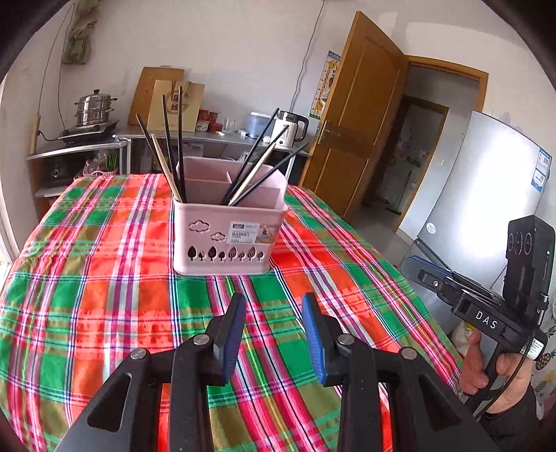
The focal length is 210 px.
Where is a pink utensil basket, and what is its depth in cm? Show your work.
Pixel: (217, 239)
Edge pixels: (174, 215), (283, 219)
Size in pixels = √((283 - 174)² + (219 - 215)²) = 109 px
True size ≈ 13.7 cm
Depth = focal length × true size / size in pixels = 210 × 13.7 / 109 = 26.4 cm
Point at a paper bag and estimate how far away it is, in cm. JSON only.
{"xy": [194, 91], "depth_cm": 95.4}
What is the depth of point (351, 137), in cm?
140.0
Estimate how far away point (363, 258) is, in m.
0.438
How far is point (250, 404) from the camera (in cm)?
16.5
